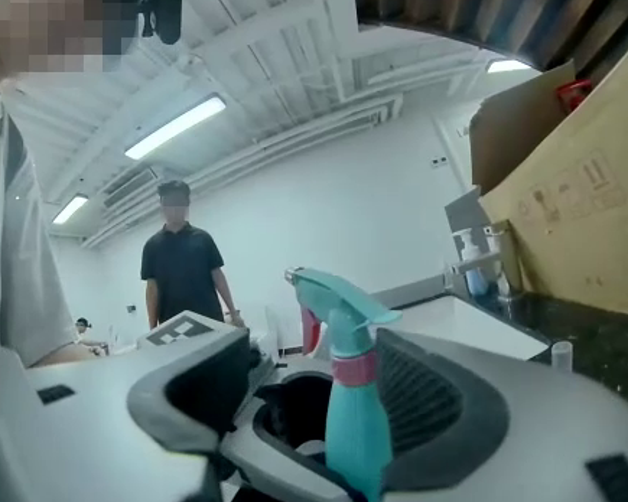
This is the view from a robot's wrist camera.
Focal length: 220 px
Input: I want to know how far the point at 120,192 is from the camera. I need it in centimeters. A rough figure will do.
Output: around 242 cm
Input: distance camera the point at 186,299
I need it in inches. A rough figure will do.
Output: around 40 in
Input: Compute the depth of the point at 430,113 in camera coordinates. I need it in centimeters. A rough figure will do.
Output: around 215 cm
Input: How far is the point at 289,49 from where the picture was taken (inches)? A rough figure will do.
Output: around 55 in
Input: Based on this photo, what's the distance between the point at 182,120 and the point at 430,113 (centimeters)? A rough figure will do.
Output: around 269 cm
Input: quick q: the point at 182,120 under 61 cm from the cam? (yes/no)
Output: no
